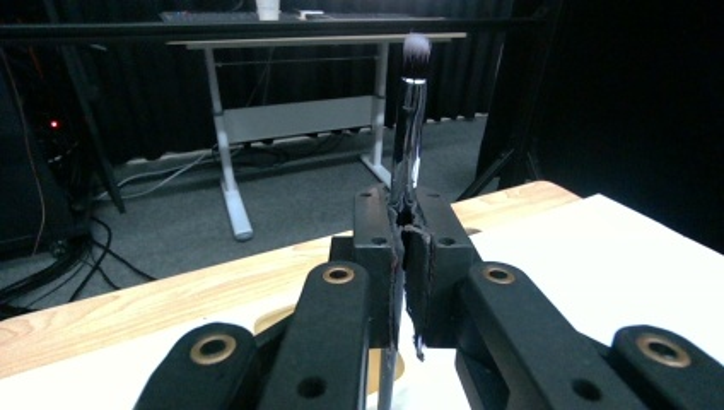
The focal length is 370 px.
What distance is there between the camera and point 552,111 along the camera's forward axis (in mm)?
1369

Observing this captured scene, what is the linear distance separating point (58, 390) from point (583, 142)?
56.23 inches

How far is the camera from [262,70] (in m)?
1.807

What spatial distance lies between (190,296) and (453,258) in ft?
1.291

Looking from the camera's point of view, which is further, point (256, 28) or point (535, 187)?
point (256, 28)

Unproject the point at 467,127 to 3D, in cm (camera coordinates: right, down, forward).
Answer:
(72.5, -53.9, 256.1)

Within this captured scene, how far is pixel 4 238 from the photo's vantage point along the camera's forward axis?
1.139 m

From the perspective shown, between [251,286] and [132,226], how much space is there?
4.421 ft

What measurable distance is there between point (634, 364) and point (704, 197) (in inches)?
46.53

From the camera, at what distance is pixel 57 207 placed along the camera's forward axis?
116.9 centimetres

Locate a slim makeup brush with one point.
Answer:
(408,128)

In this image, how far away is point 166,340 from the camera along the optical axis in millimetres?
330

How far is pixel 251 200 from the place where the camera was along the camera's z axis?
168.3cm

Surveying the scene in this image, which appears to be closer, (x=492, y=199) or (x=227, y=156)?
(x=492, y=199)

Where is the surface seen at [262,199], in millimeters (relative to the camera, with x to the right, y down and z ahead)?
(-457, -29, 1694)

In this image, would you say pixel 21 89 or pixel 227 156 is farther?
pixel 227 156

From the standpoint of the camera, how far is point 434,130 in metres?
2.475

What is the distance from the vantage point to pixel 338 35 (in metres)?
0.993
